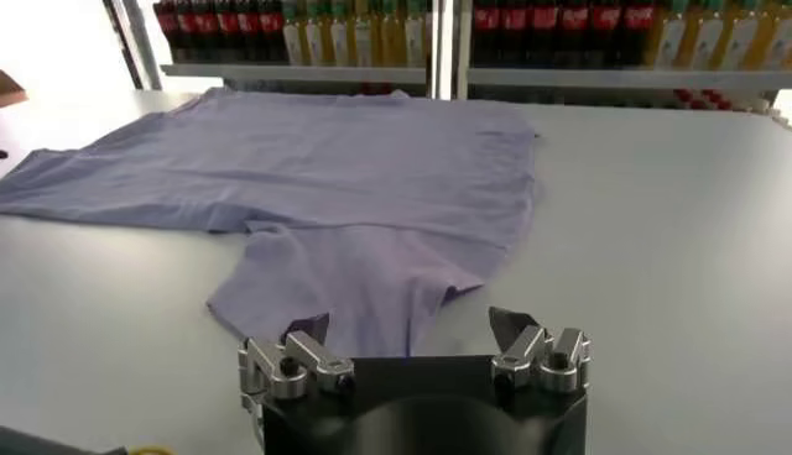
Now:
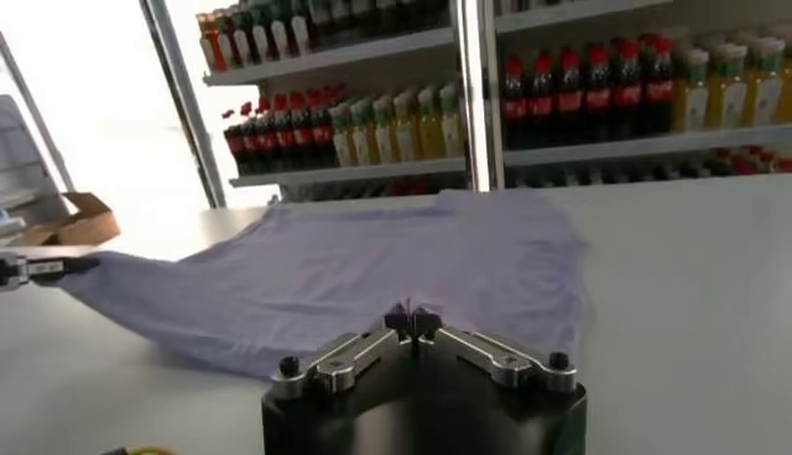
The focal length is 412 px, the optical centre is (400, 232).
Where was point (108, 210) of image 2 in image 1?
[20, 89]
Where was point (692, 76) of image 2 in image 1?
[673, 4]
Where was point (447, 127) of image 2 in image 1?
[410, 32]
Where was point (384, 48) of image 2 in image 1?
out of view
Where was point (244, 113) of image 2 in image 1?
out of view
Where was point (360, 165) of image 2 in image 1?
[313, 64]
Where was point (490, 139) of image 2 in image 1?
[456, 51]
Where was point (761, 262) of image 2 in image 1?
[708, 194]
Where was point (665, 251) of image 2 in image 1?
[616, 176]
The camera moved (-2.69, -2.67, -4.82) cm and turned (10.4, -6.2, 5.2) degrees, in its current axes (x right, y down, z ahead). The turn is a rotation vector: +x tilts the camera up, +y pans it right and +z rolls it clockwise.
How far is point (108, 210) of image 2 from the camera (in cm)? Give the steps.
In image 1: (20, 89)
Lens distortion: small
Corrected for the turn = (20, 89) rotated by (-10.4, 6.2, -5.2) degrees = (100, 205)
Shift in x = 100 − 108 = -8 px, too small to triangulate
Depth ≈ 258.8 cm
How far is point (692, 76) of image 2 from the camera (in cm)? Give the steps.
In image 1: (673, 4)
Lens distortion: small
Corrected for the turn = (673, 4) rotated by (-10.4, 6.2, -5.2) degrees = (695, 56)
Shift in y = 56 − 76 = -20 px
Pixels from centre = 56 − 232 = -176 px
Depth = (focal length × move down − pixels from centre × move ahead) / shift = (412 × (-2.67) − (-176) × (-4.82)) / (-20) = (-1100.04 − 848.32) / (-20) = -1948.36 / (-20) = 97.4 cm
